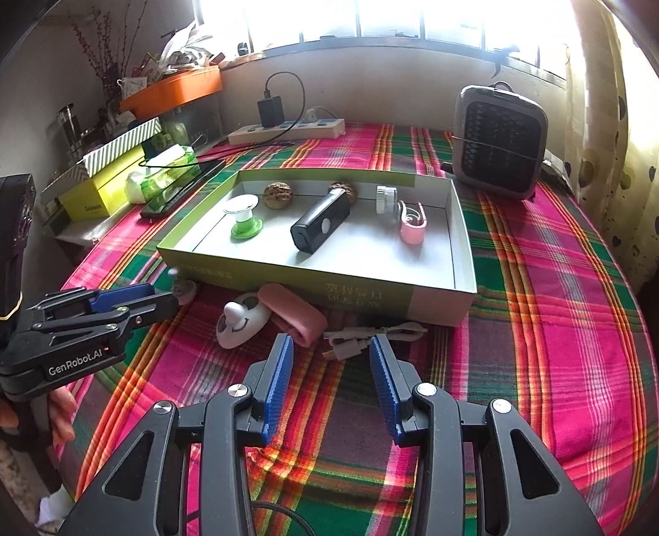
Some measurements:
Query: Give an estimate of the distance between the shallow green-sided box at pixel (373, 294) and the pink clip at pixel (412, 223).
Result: 9.8 cm or so.
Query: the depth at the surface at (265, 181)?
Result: The surface at (265, 181) sits about 28.1 cm away.
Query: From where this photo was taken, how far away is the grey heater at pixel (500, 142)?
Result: 21.9 cm, roughly.
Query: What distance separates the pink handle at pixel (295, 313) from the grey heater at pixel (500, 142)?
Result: Looks like 28.3 cm.
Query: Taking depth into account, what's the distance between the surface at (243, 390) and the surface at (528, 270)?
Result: Roughly 23.3 cm in a straight line.
